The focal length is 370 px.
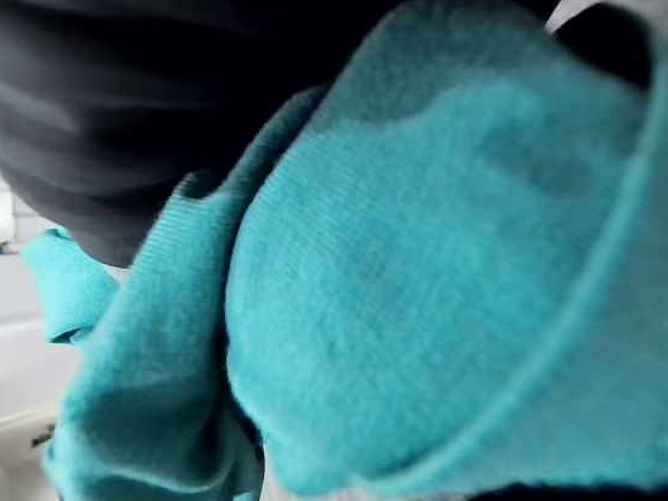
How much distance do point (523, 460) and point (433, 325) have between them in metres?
0.023

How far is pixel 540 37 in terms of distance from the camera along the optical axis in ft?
0.170

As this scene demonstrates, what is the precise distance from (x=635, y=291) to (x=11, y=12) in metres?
0.089

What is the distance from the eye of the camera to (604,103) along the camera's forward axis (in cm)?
4.8

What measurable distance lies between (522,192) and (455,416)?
32mm

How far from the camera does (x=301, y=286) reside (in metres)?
0.056

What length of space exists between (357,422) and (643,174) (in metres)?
0.051

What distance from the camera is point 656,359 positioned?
0.158ft

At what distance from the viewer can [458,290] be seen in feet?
0.166

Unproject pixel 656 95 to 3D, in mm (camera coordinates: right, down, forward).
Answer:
(43, -21, 48)

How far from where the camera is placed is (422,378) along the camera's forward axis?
0.051 m

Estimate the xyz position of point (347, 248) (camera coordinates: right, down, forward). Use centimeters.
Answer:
(0.2, 0.0, 5.3)

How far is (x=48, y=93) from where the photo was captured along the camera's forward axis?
0.056 metres

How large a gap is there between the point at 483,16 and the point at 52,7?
0.188 feet

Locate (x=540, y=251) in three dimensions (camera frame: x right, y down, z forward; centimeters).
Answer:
(2.7, 0.0, 4.8)

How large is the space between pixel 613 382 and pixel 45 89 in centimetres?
9.1

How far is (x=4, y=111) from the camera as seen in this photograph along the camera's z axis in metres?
0.063

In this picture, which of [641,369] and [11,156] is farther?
[11,156]

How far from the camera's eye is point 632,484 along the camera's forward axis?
0.053 metres
